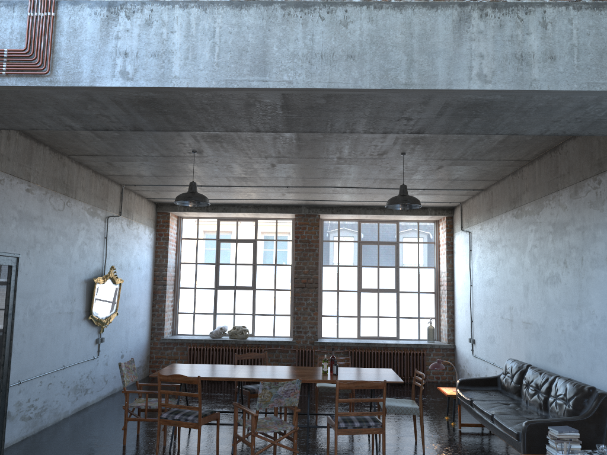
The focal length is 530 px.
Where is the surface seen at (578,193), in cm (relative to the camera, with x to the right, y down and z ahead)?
(325, -40, 622)

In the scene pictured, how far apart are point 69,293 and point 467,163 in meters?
6.30

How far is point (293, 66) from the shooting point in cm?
382

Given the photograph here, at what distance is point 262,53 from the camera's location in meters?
3.83

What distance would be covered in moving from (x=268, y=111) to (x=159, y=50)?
961 mm

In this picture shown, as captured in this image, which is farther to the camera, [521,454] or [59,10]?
[521,454]

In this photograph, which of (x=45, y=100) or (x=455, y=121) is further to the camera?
(x=455, y=121)

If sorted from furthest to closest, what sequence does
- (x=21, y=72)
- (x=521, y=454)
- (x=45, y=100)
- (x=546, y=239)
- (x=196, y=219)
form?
1. (x=196, y=219)
2. (x=546, y=239)
3. (x=521, y=454)
4. (x=45, y=100)
5. (x=21, y=72)

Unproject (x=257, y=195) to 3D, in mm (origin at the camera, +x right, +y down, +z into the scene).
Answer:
(-948, -666, 10844)

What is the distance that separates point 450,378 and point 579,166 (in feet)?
22.2

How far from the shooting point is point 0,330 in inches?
208

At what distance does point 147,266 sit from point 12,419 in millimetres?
5315

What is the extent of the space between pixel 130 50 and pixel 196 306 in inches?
374

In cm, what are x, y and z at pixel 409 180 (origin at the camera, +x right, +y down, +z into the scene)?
(184, -81, 916)

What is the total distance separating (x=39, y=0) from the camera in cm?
404

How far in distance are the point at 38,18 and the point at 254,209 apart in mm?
8314

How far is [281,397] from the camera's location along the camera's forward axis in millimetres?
5690

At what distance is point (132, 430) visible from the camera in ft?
23.8

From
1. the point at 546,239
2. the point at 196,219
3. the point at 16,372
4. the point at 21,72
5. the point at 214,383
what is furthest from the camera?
the point at 196,219

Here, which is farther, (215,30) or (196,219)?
(196,219)

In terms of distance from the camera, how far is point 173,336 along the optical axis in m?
12.2

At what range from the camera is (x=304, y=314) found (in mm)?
11853

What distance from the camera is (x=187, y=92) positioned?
12.8 feet
